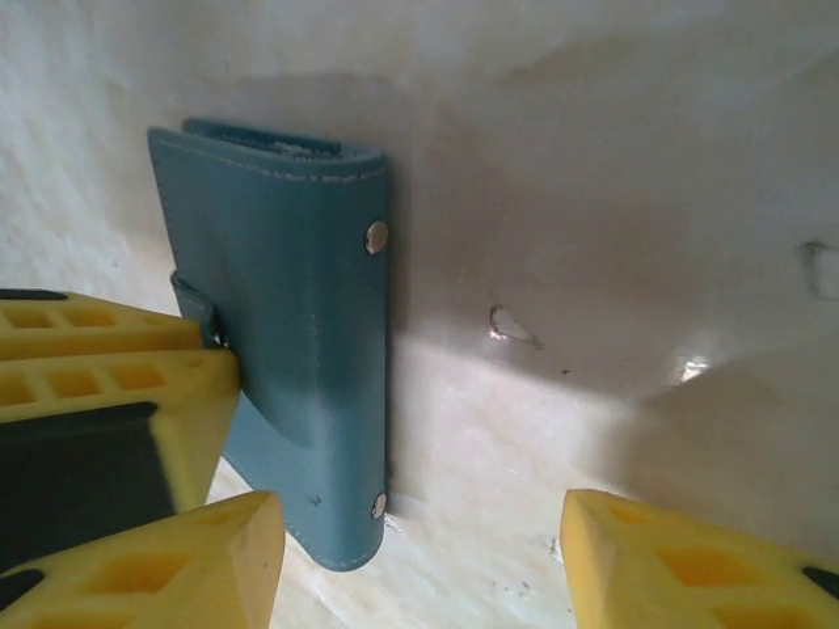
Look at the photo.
gripper to the card holder at [295, 328]: go left or go right?

left

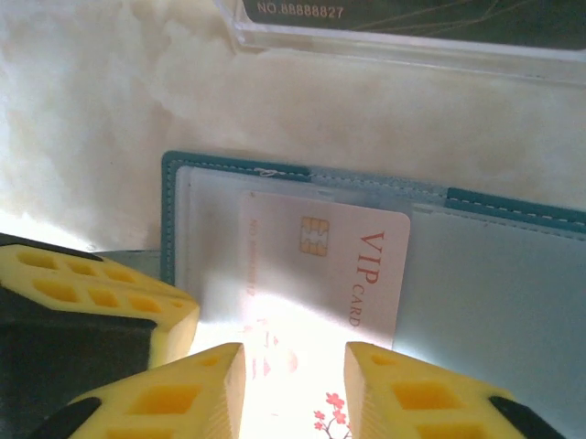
gripper to the card holder at [513, 283]: go left or go right?

right

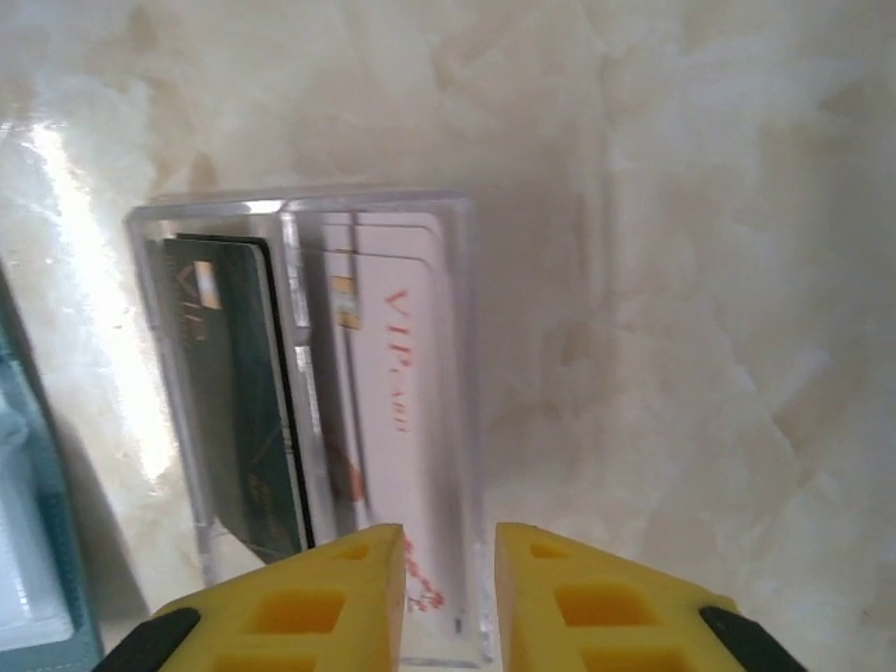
gripper to the dark card at [238, 406]: go left or go right?

left

